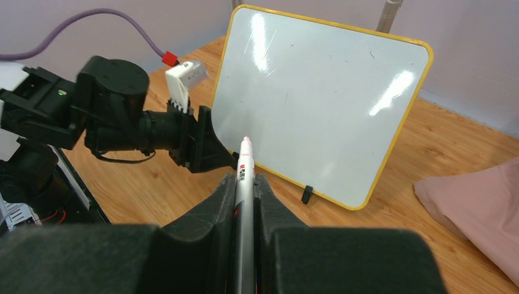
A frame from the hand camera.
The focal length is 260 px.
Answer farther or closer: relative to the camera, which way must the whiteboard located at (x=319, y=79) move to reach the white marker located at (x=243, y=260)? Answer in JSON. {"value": "closer"}
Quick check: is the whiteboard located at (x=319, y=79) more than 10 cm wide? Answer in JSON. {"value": true}
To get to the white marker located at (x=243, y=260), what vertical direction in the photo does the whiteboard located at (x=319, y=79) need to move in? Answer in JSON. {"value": "down"}
